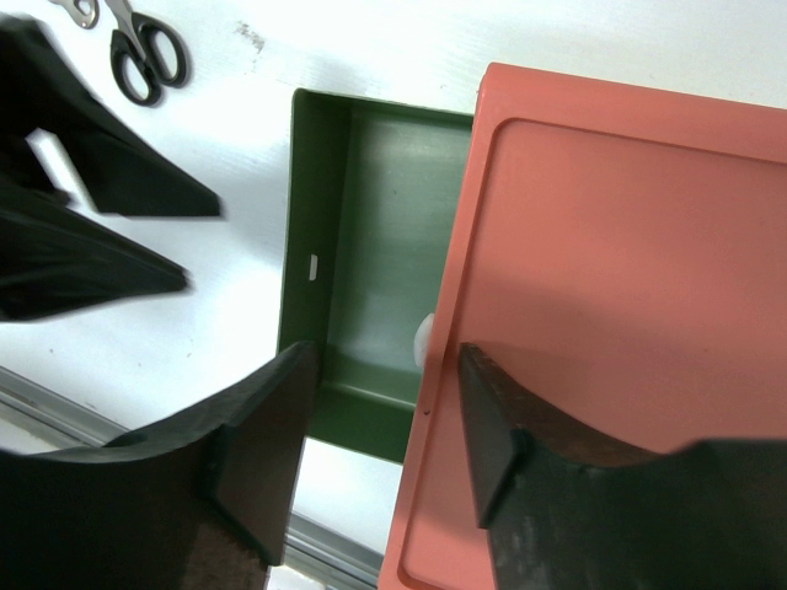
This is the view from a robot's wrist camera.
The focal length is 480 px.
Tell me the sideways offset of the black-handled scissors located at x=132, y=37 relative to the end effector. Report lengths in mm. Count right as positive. -210
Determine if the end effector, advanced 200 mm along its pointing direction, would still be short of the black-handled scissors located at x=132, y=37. Yep.
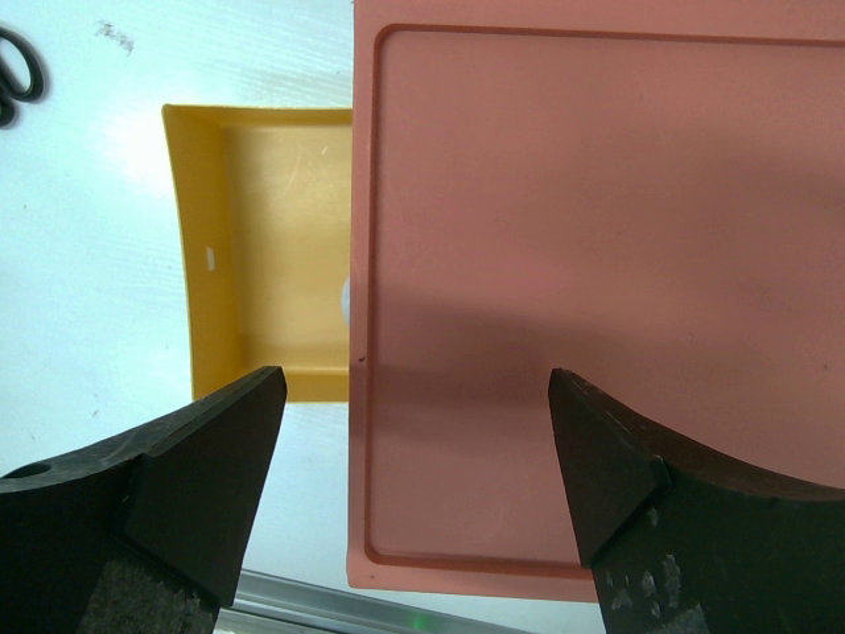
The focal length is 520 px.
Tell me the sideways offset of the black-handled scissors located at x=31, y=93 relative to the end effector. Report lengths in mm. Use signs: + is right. -268
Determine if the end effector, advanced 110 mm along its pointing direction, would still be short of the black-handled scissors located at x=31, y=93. Yep.
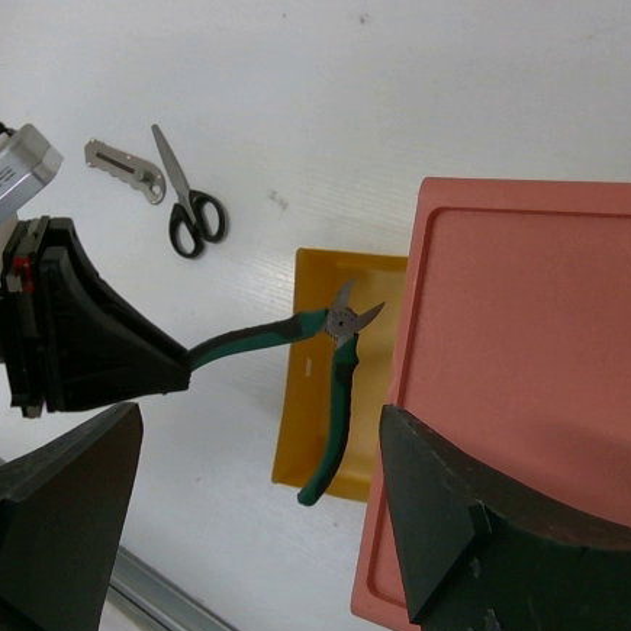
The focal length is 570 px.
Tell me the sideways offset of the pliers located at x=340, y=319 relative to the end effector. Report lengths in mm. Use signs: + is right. +43
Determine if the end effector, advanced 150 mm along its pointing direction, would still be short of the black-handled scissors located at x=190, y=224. Yep.
